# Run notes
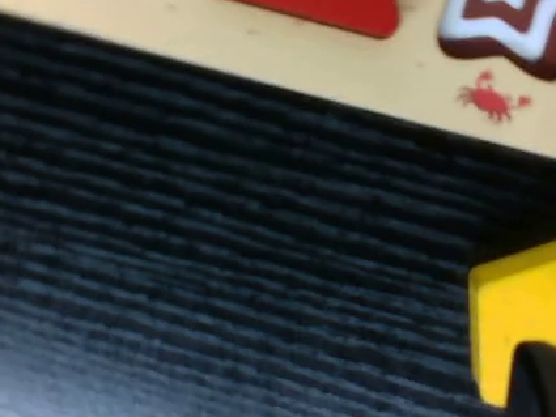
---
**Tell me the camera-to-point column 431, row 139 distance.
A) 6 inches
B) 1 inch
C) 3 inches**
A

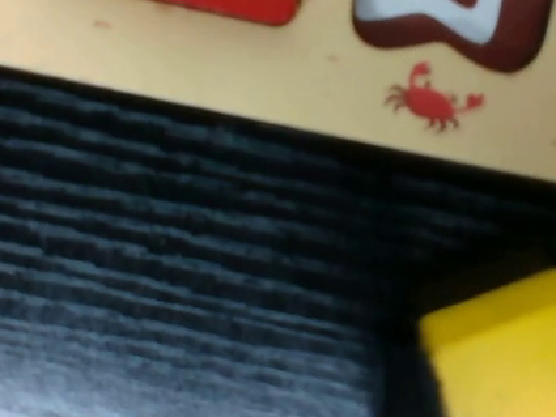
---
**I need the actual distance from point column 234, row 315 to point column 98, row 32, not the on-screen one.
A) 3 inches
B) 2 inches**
B

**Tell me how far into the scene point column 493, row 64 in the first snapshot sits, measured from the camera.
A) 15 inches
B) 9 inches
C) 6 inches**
C

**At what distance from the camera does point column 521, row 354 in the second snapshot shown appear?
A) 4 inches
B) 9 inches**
A

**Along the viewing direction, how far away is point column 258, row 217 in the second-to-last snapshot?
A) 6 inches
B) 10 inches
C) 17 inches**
A

